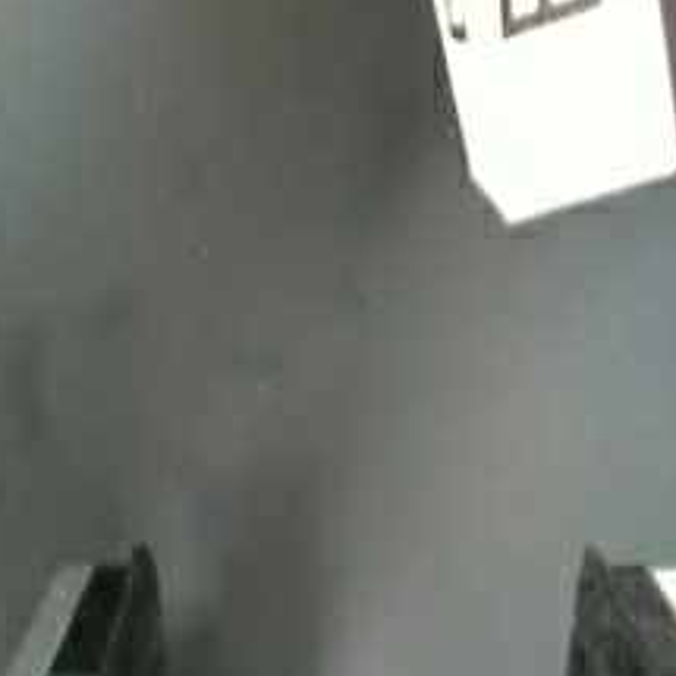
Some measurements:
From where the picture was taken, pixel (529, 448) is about 0.15 meters away.
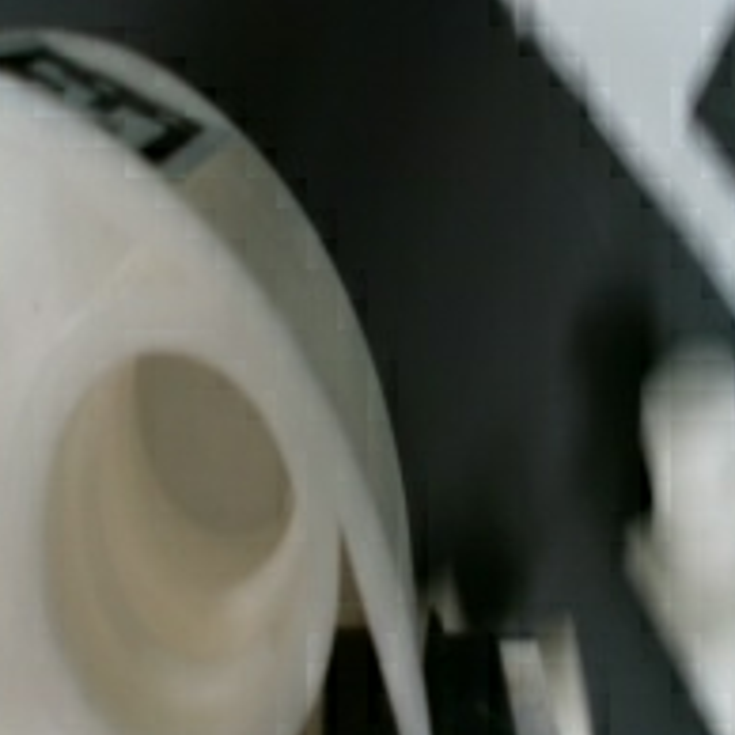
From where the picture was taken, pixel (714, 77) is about 0.14 meters away.
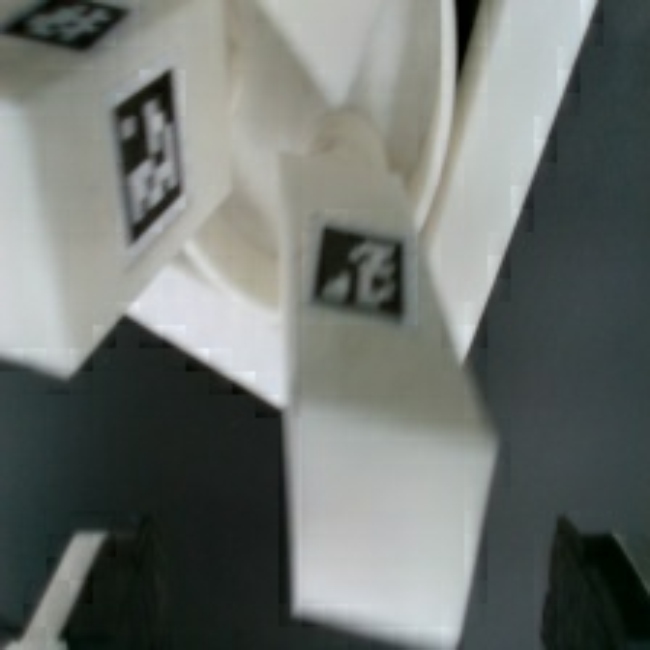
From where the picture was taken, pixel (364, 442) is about 0.08 meters away.
